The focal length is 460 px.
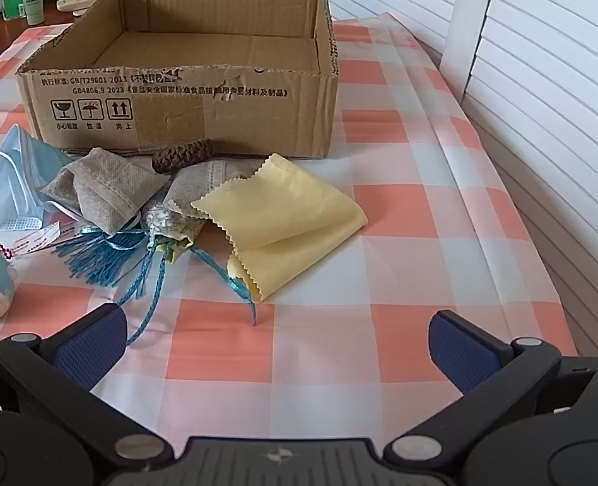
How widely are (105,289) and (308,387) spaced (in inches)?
5.28

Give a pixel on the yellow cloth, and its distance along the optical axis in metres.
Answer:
(289, 221), 0.290 metres

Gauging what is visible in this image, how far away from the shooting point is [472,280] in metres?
0.294

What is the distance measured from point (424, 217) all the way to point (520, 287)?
0.087 meters

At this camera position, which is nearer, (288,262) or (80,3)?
(288,262)

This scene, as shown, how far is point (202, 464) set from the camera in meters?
0.055

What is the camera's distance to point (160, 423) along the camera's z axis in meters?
0.214

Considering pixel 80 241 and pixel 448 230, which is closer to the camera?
pixel 80 241

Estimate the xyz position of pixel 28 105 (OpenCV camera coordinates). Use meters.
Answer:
(-0.217, -0.107, 0.320)

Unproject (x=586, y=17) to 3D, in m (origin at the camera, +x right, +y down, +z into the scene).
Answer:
(0.265, -0.196, 0.332)

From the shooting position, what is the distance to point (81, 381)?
10.0 cm

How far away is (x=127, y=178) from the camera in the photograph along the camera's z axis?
29.4 centimetres

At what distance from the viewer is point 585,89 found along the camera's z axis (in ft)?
1.192

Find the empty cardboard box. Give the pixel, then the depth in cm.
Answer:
(182, 101), 32.7 cm

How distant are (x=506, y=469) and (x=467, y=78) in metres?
0.532

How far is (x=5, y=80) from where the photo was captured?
17.43 inches

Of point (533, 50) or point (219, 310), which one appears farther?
point (533, 50)

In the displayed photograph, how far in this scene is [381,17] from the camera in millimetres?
639

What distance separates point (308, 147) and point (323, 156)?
1.6cm
